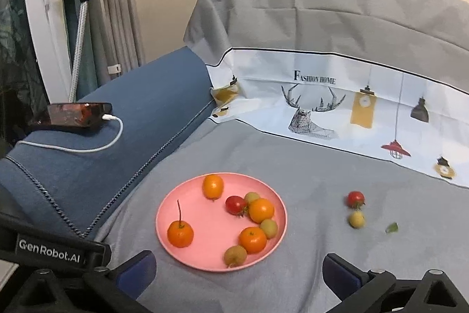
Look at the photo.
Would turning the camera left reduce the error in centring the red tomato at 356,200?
No.

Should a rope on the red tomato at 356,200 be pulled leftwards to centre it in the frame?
Yes.

